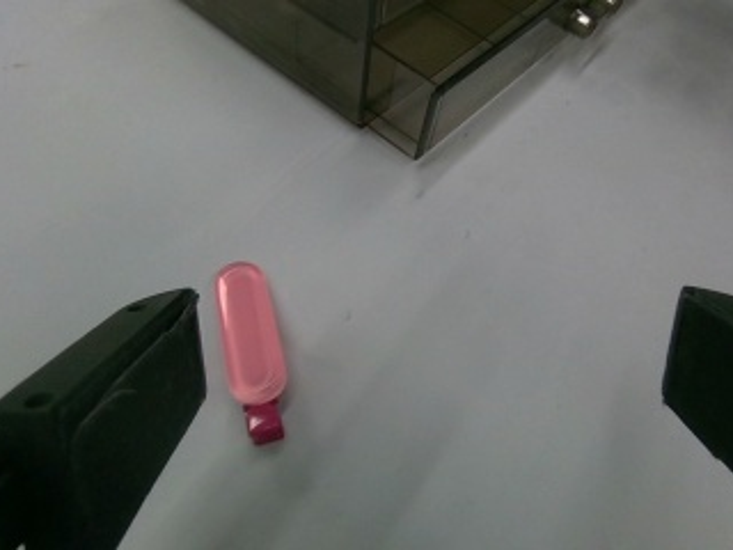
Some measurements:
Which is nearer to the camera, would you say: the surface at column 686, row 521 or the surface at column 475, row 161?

The surface at column 686, row 521

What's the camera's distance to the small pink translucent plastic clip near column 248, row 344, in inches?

5.3 inches

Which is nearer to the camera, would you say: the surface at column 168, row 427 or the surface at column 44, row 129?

The surface at column 168, row 427

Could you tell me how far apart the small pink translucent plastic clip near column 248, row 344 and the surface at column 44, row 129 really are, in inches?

4.4 inches

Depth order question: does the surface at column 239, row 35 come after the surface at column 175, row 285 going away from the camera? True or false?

True

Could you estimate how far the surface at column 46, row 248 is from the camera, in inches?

5.9 inches

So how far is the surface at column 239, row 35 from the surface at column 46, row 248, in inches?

4.3 inches

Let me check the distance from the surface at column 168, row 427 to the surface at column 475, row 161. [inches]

5.7 inches

